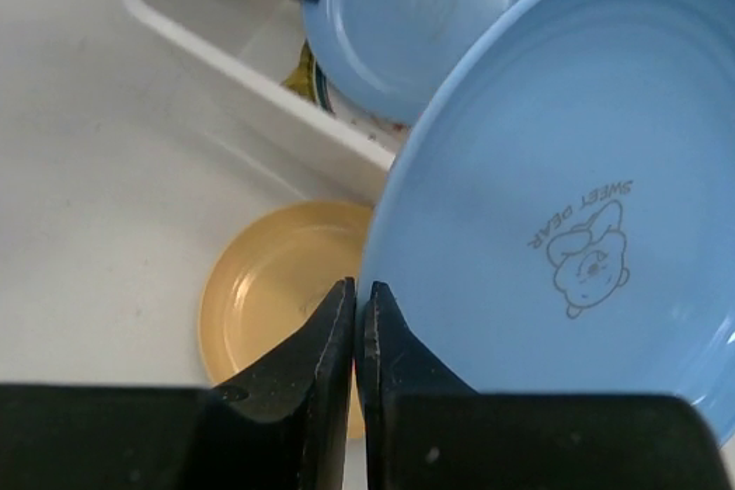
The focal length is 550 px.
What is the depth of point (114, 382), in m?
0.452
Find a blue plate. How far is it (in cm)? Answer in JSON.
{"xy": [603, 214], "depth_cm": 19.7}
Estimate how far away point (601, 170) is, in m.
0.189
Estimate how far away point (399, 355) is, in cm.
9.3
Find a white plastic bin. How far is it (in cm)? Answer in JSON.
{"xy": [239, 34], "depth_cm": 50.9}
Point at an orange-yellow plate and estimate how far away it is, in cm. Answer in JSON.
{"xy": [274, 274], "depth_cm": 47.7}
